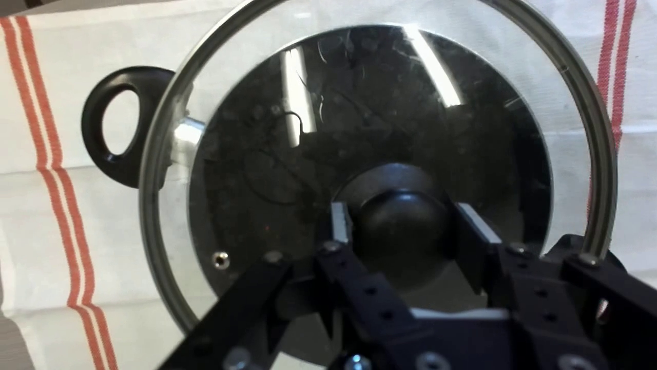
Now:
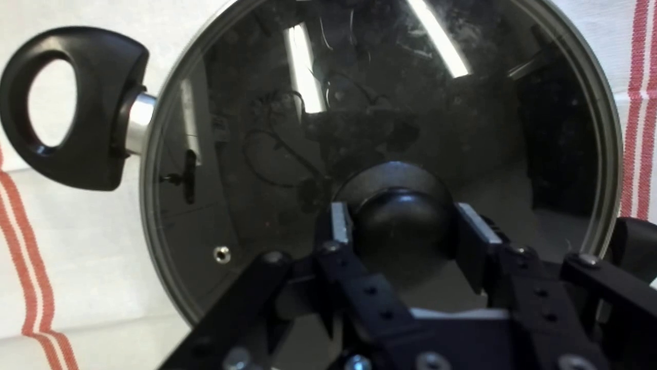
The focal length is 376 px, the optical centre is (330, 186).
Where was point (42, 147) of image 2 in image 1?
[110, 155]
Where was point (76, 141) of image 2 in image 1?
[135, 152]
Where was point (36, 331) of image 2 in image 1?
[78, 303]
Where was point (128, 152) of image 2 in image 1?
[171, 161]
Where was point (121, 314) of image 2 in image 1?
[149, 293]
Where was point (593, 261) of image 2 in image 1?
on the gripper
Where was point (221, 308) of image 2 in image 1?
on the gripper
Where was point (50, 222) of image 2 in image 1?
[96, 212]
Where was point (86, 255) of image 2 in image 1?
[124, 241]
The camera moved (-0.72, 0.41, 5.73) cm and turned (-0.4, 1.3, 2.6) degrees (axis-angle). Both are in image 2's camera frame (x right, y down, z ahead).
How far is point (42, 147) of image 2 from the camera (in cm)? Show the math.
Same point in image 1: (110, 155)
Lens distortion: small
Corrected for the turn = (110, 155) rotated by (0.4, -1.3, -2.6) degrees = (97, 162)
Shift in x = 97 − 42 = 55 px
Pixels from centre = 97 − 330 = -233 px
Depth = (focal length × move right − pixels from centre × move ahead) / shift = (376 × (-0.72) − (-233) × 5.73) / 55 = (-270.72 − (-1335.09)) / 55 = 1064.37 / 55 = 19.4 cm
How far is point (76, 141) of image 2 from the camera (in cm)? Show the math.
Same point in image 1: (135, 152)
Lens distortion: small
Corrected for the turn = (135, 152) rotated by (0.4, -1.3, -2.6) degrees = (123, 158)
Shift in x = 123 − 76 = 47 px
Pixels from centre = 123 − 330 = -207 px
Depth = (focal length × move right − pixels from centre × move ahead) / shift = (376 × (-0.72) − (-207) × 5.73) / 47 = (-270.72 − (-1186.11)) / 47 = 915.39 / 47 = 19.5 cm
